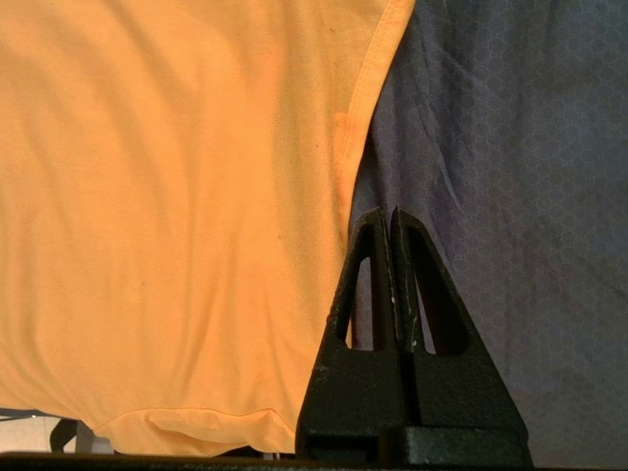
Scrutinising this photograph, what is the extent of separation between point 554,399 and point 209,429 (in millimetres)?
223

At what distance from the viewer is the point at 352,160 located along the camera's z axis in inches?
8.71

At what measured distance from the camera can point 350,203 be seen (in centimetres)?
22.8

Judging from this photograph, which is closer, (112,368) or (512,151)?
(512,151)

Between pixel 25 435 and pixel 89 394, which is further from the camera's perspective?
pixel 25 435

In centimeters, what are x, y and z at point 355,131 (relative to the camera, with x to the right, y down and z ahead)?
(2.2, -5.4, 22.0)

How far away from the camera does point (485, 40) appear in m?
0.213

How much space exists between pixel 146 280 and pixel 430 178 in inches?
7.29

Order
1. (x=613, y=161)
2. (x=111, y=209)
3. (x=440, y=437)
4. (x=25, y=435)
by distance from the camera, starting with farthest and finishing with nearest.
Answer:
(x=25, y=435) > (x=111, y=209) > (x=613, y=161) > (x=440, y=437)

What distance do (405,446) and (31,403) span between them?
33.4 centimetres

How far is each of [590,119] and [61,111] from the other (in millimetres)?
302

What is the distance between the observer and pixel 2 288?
11.31 inches

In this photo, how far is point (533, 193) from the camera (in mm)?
218

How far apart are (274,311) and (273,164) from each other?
0.083m

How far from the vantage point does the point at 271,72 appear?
0.229 m

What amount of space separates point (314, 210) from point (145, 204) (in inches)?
4.20

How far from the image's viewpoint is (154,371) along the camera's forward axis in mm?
289

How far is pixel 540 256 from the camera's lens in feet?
0.725

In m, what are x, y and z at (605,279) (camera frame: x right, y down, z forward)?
(0.160, 0.024, 0.219)

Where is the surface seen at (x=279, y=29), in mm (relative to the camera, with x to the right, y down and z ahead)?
(-18, -107, 222)

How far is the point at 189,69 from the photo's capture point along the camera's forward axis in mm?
245

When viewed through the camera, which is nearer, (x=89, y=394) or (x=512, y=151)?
(x=512, y=151)

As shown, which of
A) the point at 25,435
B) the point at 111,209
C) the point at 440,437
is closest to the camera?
the point at 440,437
